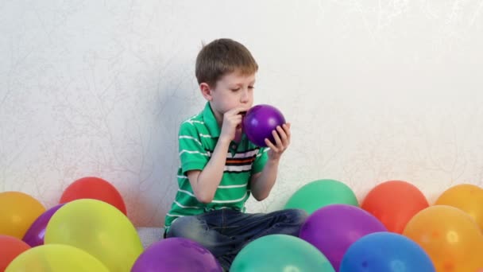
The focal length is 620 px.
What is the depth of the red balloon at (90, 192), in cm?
199.4
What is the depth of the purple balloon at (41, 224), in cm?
176.8
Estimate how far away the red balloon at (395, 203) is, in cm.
197.1
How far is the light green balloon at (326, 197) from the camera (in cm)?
199.7
